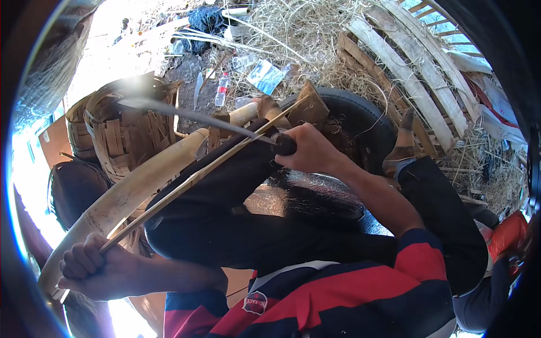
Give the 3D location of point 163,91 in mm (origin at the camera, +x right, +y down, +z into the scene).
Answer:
(-467, -307, 551)

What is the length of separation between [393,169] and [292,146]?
37.8 cm

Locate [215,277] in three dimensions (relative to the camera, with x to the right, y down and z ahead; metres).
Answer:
(-0.118, 0.214, 0.268)

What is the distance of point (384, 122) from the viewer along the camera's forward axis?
48.3 cm

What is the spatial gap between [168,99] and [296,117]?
436mm

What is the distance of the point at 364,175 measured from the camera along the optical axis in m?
0.27

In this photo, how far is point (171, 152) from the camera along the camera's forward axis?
41.9 centimetres

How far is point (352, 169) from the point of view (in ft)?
0.91

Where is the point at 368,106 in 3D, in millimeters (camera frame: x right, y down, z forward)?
(301, -197, 486)

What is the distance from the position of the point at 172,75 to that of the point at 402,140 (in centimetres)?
157.0

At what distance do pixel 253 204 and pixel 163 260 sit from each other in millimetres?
377

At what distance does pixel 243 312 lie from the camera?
0.568 ft

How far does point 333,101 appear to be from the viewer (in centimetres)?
52.5

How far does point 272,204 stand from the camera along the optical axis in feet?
1.77

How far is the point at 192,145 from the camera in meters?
0.47

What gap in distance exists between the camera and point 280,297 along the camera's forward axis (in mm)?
210
